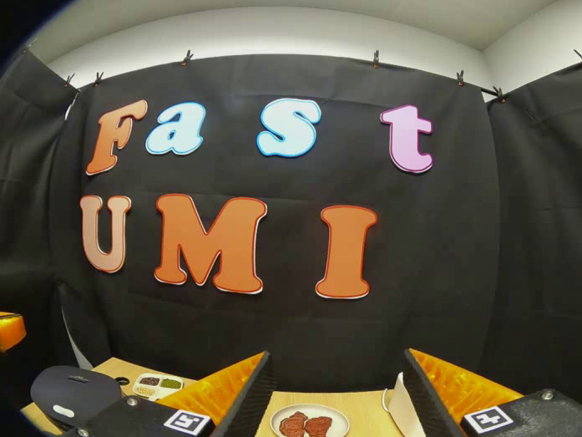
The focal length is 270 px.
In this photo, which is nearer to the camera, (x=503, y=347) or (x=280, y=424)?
(x=280, y=424)

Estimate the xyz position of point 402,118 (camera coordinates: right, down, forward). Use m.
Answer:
(0.379, -0.413, 0.832)

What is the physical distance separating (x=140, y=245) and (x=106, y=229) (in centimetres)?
17.9

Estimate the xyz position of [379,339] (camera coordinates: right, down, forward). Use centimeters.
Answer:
(26.3, 42.6, 71.9)

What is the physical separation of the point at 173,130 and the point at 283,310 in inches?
30.31

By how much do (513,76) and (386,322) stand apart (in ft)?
7.779

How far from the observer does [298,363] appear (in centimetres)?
72.6

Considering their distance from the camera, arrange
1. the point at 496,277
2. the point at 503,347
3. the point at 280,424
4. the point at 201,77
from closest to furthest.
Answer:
the point at 280,424, the point at 503,347, the point at 496,277, the point at 201,77

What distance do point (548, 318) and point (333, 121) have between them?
1009 mm

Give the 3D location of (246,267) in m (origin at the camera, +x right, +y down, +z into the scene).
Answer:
(-0.134, 0.163, 0.777)

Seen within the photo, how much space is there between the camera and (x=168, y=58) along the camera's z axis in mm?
1102

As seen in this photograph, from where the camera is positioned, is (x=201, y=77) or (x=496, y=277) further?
(x=201, y=77)

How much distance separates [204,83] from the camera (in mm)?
881

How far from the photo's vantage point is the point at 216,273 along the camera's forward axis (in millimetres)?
784

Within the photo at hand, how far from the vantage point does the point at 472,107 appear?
852 millimetres

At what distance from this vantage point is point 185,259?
2.578 feet

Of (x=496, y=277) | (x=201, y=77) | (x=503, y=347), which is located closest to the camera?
(x=503, y=347)

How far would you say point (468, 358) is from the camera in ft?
2.207

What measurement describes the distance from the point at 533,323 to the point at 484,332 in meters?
0.206

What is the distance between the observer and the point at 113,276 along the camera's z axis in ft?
2.533

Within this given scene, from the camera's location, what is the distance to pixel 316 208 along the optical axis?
0.789 meters

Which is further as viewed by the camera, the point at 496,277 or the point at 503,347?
the point at 496,277

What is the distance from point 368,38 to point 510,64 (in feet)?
4.248
